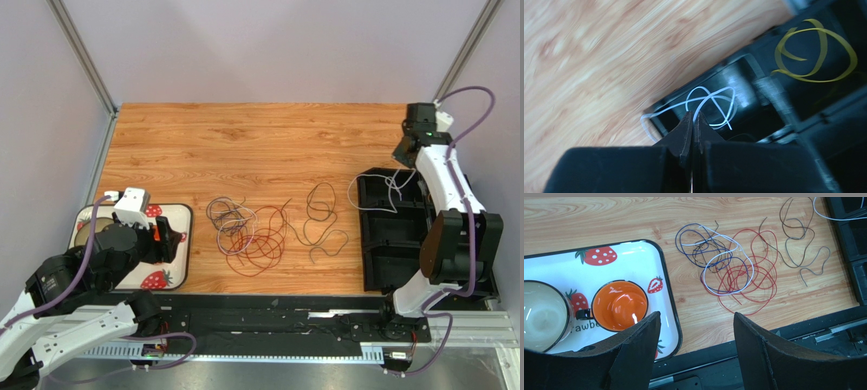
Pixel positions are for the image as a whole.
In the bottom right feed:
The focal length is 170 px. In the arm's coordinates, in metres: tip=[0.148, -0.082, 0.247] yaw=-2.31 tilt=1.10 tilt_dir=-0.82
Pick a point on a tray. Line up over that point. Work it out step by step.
Tray: at (633, 257)
Where the gripper would land: (679, 326)
Offset right in the image ≈ -0.109 m
Offset up in the image ≈ 0.151 m
Image right, in the arm's axes = (cos(yaw), sin(yaw)) = (cos(-2.31), sin(-2.31)) = (-0.674, -0.739)
Image up, in the arm's axes = (-sin(yaw), cos(yaw)) = (0.739, -0.674)
Move = offset right × image right + offset up × image up = -0.109 × (-0.674, -0.739) + 0.151 × (0.739, -0.674) = (0.185, -0.021) m
Target = tip + move = (0.148, -0.082) + (0.185, -0.021) = (0.333, -0.103) m
Distance to move = √(0.185² + (-0.021)²) = 0.186 m
Lined up before the move (within 0.02 m)? 0.186 ≥ 0.02, so no
